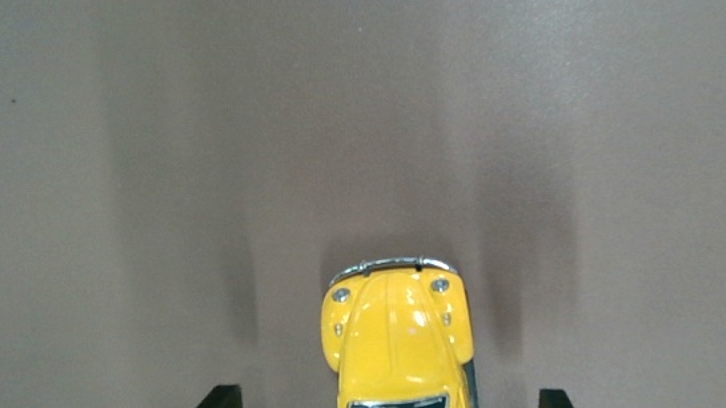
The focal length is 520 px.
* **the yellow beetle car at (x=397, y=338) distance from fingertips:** 0.03 m.
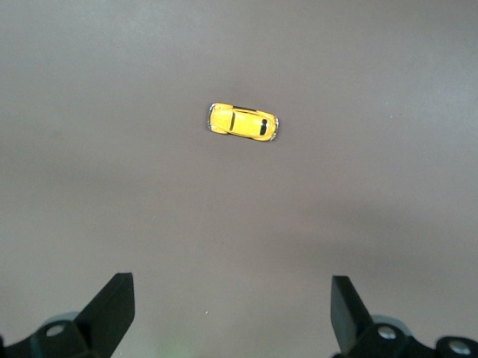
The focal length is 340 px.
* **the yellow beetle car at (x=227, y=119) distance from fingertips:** 0.38 m.
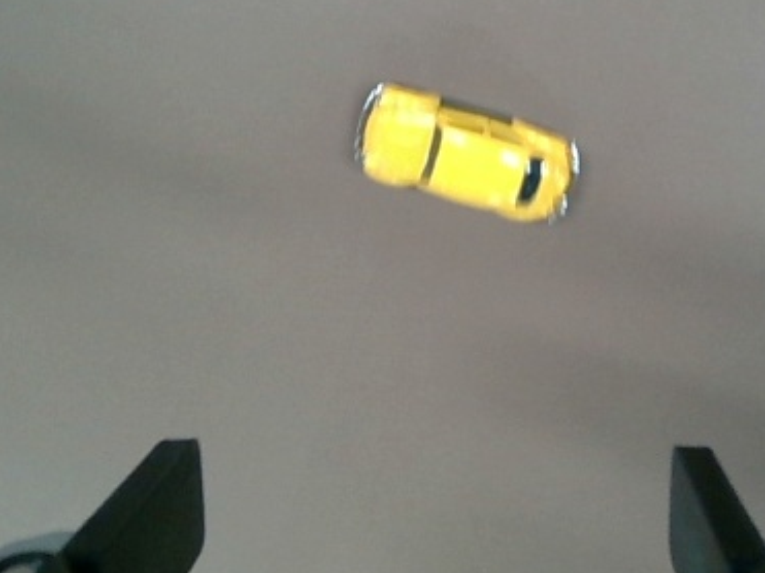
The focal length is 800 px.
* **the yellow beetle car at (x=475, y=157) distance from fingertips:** 0.23 m.
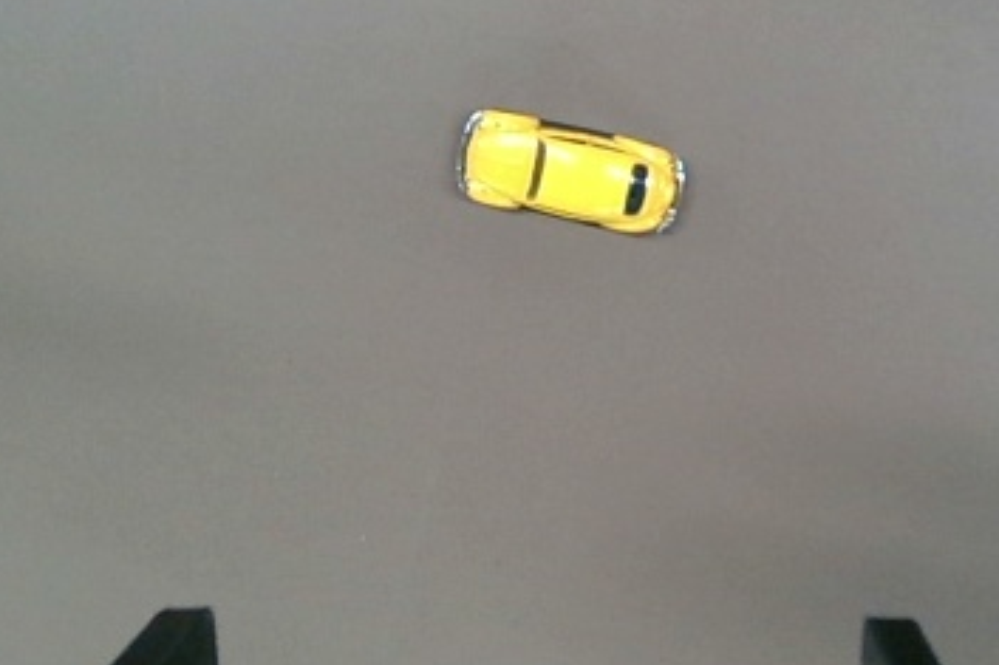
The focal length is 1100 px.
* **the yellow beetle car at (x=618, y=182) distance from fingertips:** 0.38 m.
